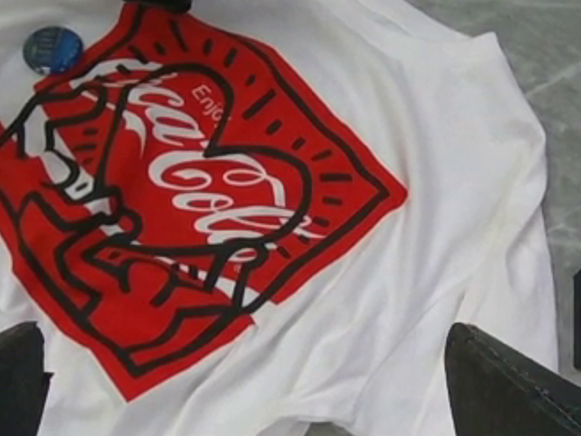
In the gripper's forward direction, the gap from the tips to the garment at pixel (245, 215) measures 24.5 centimeters.
